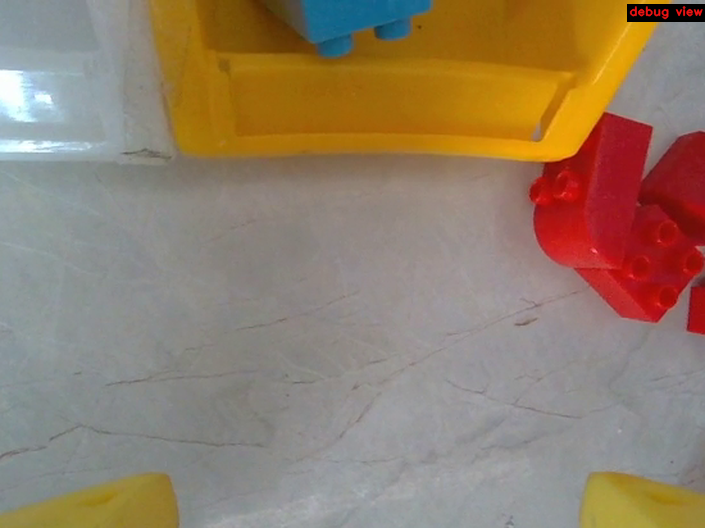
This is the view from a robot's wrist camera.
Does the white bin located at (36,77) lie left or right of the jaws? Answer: Left
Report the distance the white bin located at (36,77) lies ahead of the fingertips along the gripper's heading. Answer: Roughly 57mm
